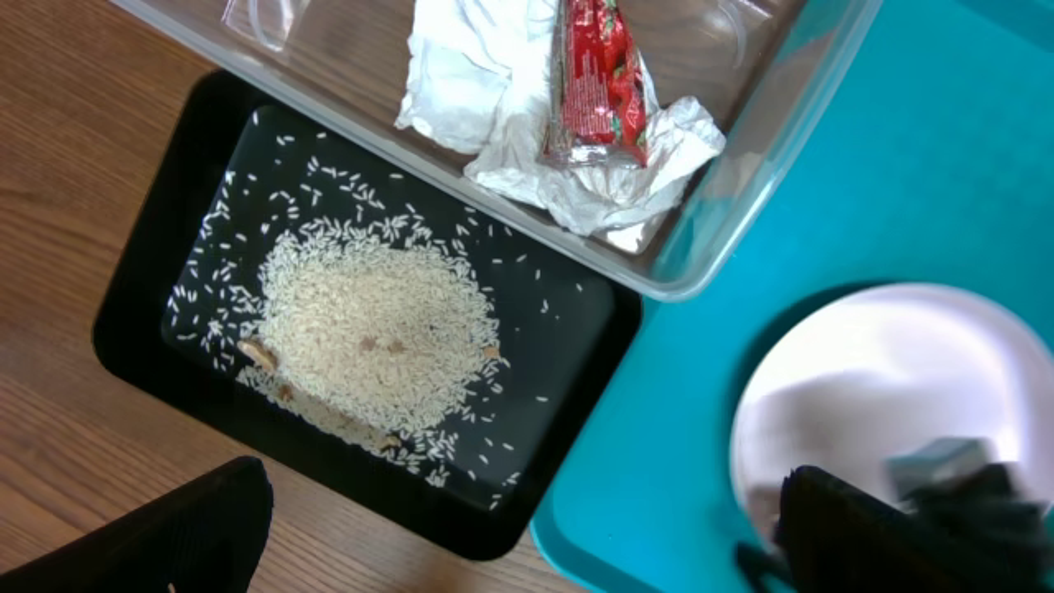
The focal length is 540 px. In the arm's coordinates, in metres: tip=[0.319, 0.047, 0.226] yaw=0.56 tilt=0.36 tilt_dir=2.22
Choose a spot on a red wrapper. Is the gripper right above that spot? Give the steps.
Red wrapper: at (598, 117)
Going straight down, the gripper lands at: (539, 318)
Offset right in the picture ~ 0.028 m
Offset up in the picture ~ 0.107 m
Picture right, in the arm's axes = (cos(yaw), sin(yaw)) = (cos(0.56), sin(0.56)) = (0.847, 0.531)
Picture up, in the arm's axes = (-sin(yaw), cos(yaw)) = (-0.531, 0.847)
Move = offset right * picture right + offset up * picture up = 0.028 * (0.847, 0.531) + 0.107 * (-0.531, 0.847) = (-0.033, 0.105) m
Goal = tip + move = (0.319, 0.047) + (-0.033, 0.105) = (0.286, 0.152) m
Distance to move = sqrt((-0.033)**2 + 0.105**2) = 0.110 m
Lined up (within 0.02 m)? 0.110 >= 0.02, so no
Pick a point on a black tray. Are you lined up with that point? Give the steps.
Black tray: at (565, 351)
Going straight down, the gripper lands at: (539, 318)
Offset right in the picture ~ 0.016 m
Offset up in the picture ~ -0.020 m
Picture right, in the arm's axes = (cos(yaw), sin(yaw)) = (cos(0.56), sin(0.56)) = (0.847, 0.531)
Picture up, in the arm's axes = (-sin(yaw), cos(yaw)) = (-0.531, 0.847)
Move = offset right * picture right + offset up * picture up = 0.016 * (0.847, 0.531) + (-0.020) * (-0.531, 0.847) = (0.024, -0.008) m
Goal = tip + move = (0.319, 0.047) + (0.024, -0.008) = (0.343, 0.039) m
Distance to move = sqrt(0.024**2 + (-0.008)**2) = 0.025 m
Lined up (within 0.02 m)? 0.025 >= 0.02, so no
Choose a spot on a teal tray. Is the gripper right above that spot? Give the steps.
Teal tray: at (913, 203)
Going straight down, the gripper lands at: (539, 318)
Offset right in the picture ~ 0.216 m
Offset up in the picture ~ 0.071 m
Picture right, in the arm's axes = (cos(yaw), sin(yaw)) = (cos(0.56), sin(0.56)) = (0.847, 0.531)
Picture up, in the arm's axes = (-sin(yaw), cos(yaw)) = (-0.531, 0.847)
Move = offset right * picture right + offset up * picture up = 0.216 * (0.847, 0.531) + 0.071 * (-0.531, 0.847) = (0.145, 0.175) m
Goal = tip + move = (0.319, 0.047) + (0.145, 0.175) = (0.464, 0.222) m
Distance to move = sqrt(0.145**2 + 0.175**2) = 0.227 m
Lined up (within 0.02 m)? 0.227 >= 0.02, so no
